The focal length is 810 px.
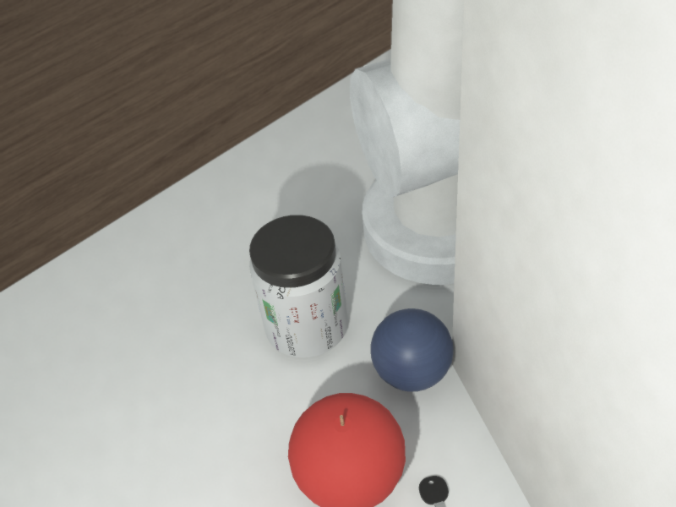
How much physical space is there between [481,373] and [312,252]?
155 millimetres

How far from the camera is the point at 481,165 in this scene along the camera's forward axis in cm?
47.0

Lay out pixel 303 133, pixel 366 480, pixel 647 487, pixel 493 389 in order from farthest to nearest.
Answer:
pixel 303 133 → pixel 493 389 → pixel 366 480 → pixel 647 487

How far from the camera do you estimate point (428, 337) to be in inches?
24.13

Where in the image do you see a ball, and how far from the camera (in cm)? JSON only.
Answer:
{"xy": [411, 350], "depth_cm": 60.9}

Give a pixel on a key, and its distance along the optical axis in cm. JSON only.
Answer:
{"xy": [433, 491], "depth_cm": 59.3}

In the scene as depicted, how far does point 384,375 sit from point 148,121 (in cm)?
169.7

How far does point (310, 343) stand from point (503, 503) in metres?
0.193

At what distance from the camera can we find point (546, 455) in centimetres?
51.6

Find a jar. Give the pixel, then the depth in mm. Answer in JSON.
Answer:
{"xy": [299, 286], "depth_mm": 613}

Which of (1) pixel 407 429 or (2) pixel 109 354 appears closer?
(1) pixel 407 429

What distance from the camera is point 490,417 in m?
0.609

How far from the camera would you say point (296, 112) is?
0.907 meters

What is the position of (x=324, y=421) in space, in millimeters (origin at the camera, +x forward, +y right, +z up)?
(556, -10, -115)

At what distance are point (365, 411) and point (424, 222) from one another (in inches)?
8.18

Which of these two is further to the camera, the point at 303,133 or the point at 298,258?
the point at 303,133

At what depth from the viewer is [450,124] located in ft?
2.016

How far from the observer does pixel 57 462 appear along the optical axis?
25.10 inches

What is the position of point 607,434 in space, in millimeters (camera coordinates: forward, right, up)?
(418, 138, -93)

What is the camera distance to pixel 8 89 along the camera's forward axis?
7.619 feet
